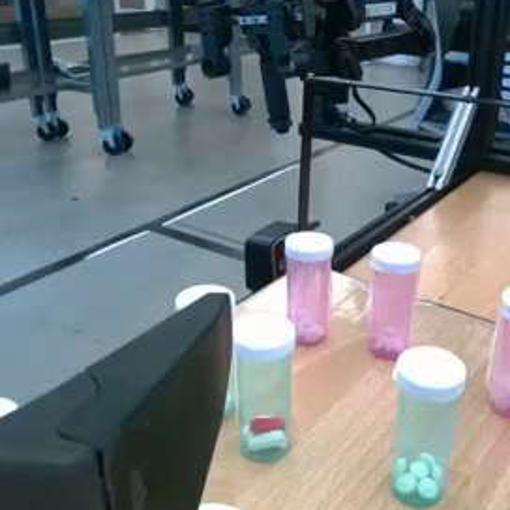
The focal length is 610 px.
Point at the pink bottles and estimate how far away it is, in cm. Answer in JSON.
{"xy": [390, 299], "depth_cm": 33.0}
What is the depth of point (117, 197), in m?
2.750
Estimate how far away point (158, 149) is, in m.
3.477
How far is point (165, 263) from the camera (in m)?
2.171
